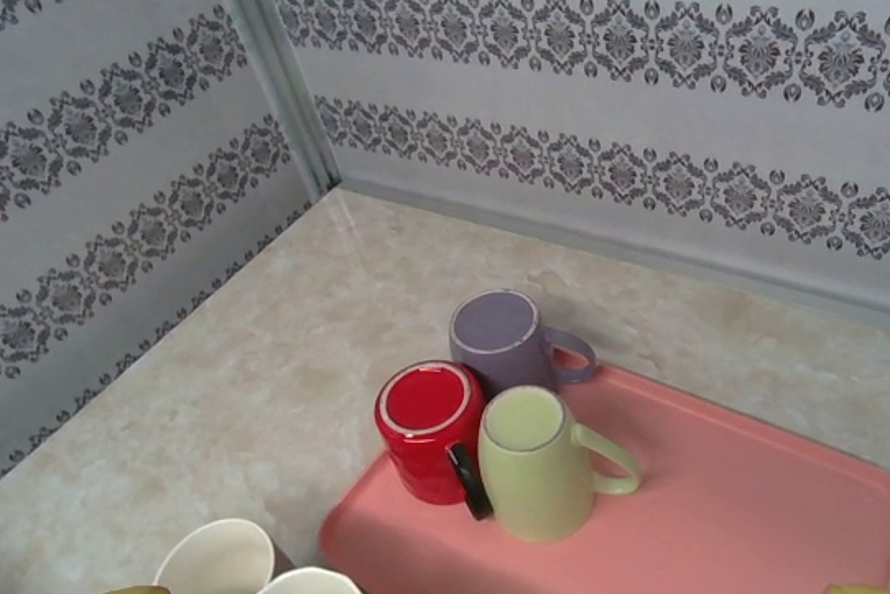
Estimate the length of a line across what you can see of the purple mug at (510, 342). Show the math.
Actual size ~ 10.4 cm
Endpoints: (452, 350), (572, 334)
Apparent size = sqrt((572 - 452)**2 + (350 - 334)**2) = 121 px
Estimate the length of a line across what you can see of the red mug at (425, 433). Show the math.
Actual size ~ 10.9 cm
Endpoints: (416, 496), (436, 361)
Apparent size = sqrt((436 - 416)**2 + (496 - 361)**2) = 136 px
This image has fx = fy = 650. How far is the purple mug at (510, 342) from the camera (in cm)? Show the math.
Distance from the camera = focal length * actual size / apparent size = 650 * 10.4 / 121 = 55.9 cm
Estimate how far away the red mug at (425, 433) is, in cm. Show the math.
Distance from the camera = focal length * actual size / apparent size = 650 * 10.9 / 136 = 52.1 cm
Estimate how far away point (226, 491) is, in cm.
57.6
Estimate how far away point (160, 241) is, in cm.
76.7
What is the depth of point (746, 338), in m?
0.58
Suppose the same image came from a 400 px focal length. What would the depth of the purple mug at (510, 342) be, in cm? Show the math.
Distance from the camera = focal length * actual size / apparent size = 400 * 10.4 / 121 = 34.4 cm
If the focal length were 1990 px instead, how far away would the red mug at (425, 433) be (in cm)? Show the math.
Distance from the camera = focal length * actual size / apparent size = 1990 * 10.9 / 136 = 159.5 cm
